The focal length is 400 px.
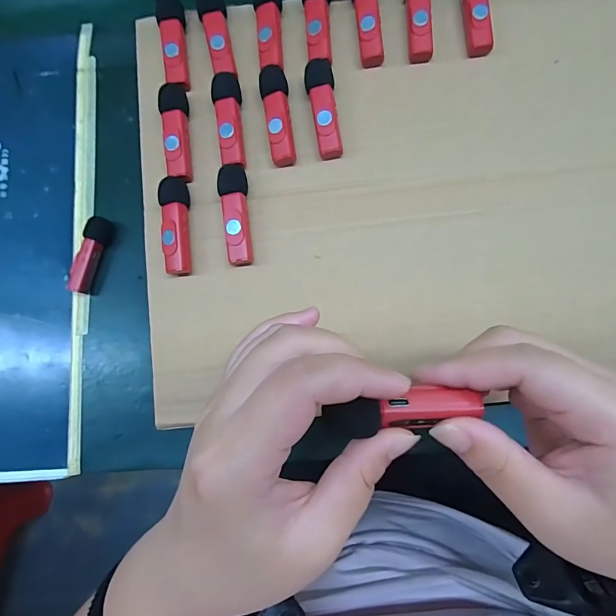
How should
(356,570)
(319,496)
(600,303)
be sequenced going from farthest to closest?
1. (356,570)
2. (600,303)
3. (319,496)

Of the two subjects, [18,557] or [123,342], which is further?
[18,557]

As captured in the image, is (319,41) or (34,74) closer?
(319,41)

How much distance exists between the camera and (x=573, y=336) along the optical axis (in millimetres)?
257

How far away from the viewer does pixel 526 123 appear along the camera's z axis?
27.8 cm

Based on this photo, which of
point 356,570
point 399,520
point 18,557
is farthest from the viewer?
point 18,557

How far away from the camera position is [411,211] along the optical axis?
27.3 cm

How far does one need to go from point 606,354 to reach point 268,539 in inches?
9.44

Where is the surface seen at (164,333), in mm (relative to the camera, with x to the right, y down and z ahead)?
(-96, 17, 273)

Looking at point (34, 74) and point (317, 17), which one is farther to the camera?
point (34, 74)

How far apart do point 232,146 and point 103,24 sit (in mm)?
241

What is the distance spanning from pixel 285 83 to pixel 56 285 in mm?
249

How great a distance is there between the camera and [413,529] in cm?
33.4

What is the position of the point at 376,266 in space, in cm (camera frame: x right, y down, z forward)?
(4.6, -2.8, 27.0)

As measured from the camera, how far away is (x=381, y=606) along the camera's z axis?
0.254m

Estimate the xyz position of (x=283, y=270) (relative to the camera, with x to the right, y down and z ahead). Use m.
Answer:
(-0.016, -0.025, 0.271)

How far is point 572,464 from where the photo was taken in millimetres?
152

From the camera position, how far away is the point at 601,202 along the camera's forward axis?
26.5 cm

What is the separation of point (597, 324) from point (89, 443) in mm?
386

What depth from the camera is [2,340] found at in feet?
1.131

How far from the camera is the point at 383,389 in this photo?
144 millimetres

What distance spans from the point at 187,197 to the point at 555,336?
25.9 centimetres

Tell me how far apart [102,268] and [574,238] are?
1.187 ft
